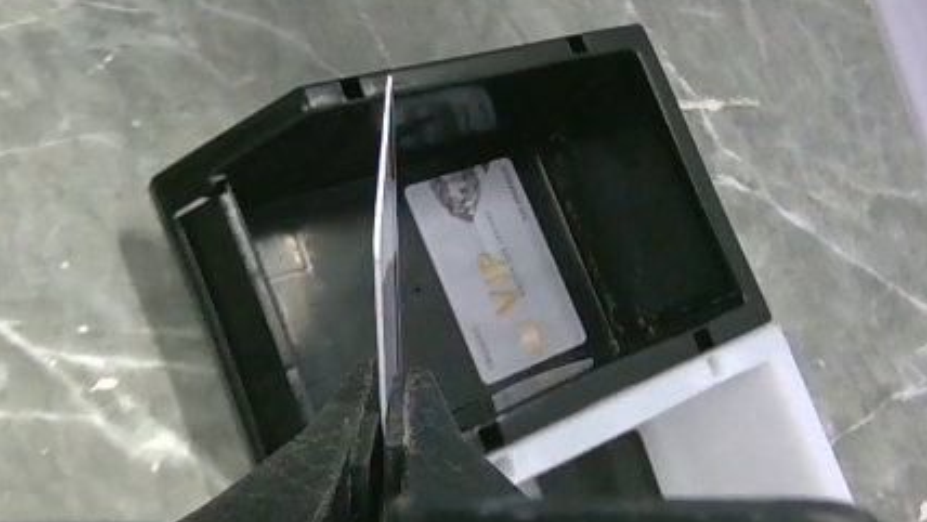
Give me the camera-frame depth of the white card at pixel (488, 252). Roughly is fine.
Estimated at 351 millimetres.
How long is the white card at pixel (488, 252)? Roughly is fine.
I'd say 86 millimetres.
